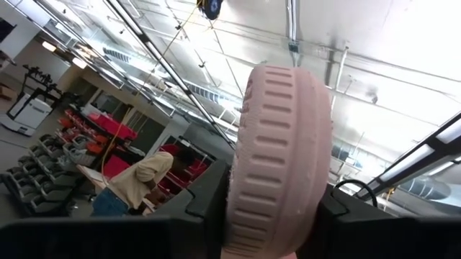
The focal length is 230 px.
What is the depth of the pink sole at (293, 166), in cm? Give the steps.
Real size: about 2.7 cm
Opposite edges: (234, 160), (328, 170)
Size in the image = sqrt((328 - 234)^2 + (170 - 160)^2) = 95 px
Depth = focal length * real size / size in the image = 230 * 2.7 / 95 = 6.5 cm
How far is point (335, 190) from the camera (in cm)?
7.3
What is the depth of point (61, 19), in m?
5.090
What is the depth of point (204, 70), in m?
4.504
